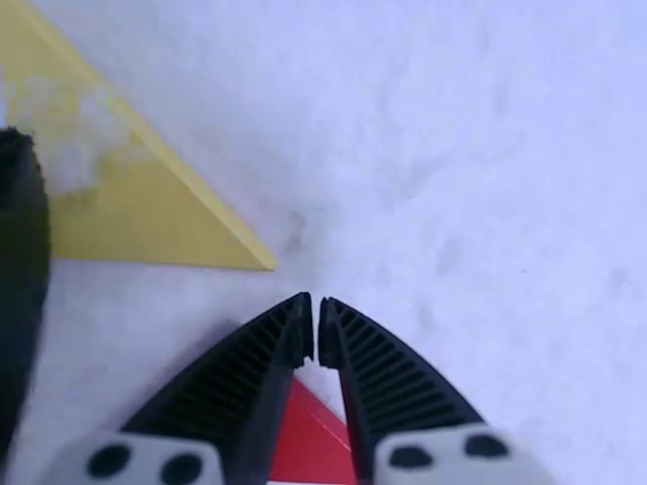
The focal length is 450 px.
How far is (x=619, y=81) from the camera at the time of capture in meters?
0.11

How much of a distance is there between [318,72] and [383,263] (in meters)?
0.05

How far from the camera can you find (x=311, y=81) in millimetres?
116

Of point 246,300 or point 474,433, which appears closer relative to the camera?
point 474,433

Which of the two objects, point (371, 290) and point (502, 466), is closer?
point (502, 466)

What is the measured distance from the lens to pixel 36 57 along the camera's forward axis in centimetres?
10.9

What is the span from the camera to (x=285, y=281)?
132 millimetres

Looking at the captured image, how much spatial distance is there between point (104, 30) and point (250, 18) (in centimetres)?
3.7

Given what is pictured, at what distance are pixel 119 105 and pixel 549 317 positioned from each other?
130 millimetres

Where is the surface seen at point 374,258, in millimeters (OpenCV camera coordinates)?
(11, 4, 129)

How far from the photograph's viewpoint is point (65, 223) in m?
0.12

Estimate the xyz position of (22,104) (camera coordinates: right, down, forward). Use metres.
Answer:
(-0.076, -0.034, 0.111)

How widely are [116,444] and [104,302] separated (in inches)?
2.73

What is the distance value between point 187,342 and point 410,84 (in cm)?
9.8

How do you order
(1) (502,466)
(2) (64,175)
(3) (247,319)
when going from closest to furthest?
(1) (502,466) < (2) (64,175) < (3) (247,319)

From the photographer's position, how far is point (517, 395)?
0.14m

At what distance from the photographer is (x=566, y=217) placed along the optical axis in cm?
12.3

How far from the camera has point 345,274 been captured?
130mm

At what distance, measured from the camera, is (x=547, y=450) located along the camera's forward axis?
14.4 centimetres

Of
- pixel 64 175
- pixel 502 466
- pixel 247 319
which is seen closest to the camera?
pixel 502 466

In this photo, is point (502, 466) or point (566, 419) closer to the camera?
point (502, 466)

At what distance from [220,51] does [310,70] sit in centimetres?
2.3

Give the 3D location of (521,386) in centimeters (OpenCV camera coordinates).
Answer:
(5.6, 4.3, 13.8)
